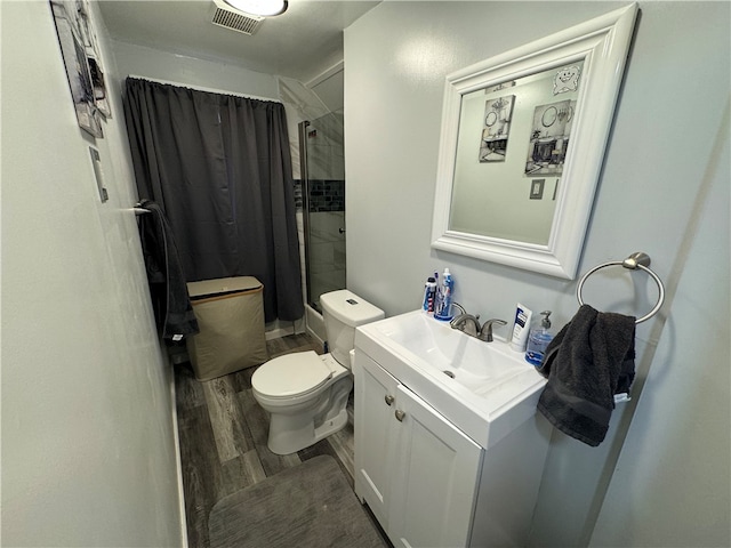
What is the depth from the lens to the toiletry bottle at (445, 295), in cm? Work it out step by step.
Edges: (446, 268), (442, 321)
True size across the view ≈ 23.3 cm
Size in the image = √((446 − 442)² + (321 − 268)²) = 53 px
Focal length ≈ 300 px
Distance = focal length × true size ÷ size in the image = 300 × 23.3 ÷ 53 = 131.9 cm
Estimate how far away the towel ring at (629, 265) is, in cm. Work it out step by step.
Edges: (576, 288), (665, 288)
True size across the view ≈ 23.0 cm
Size in the image = 665 − 576 = 89 px
Distance = focal length × true size ÷ size in the image = 300 × 23.0 ÷ 89 = 77.5 cm
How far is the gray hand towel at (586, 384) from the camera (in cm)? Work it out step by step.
Edges: (613, 312), (574, 439)
True size across the view ≈ 34.6 cm
Size in the image = √((613 − 574)² + (439 − 312)²) = 133 px
Distance = focal length × true size ÷ size in the image = 300 × 34.6 ÷ 133 = 78.0 cm
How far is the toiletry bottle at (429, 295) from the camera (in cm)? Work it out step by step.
Edges: (432, 276), (427, 313)
True size across the view ≈ 16.9 cm
Size in the image = √((432 − 427)² + (313 − 276)²) = 37 px
Distance = focal length × true size ÷ size in the image = 300 × 16.9 ÷ 37 = 137.0 cm
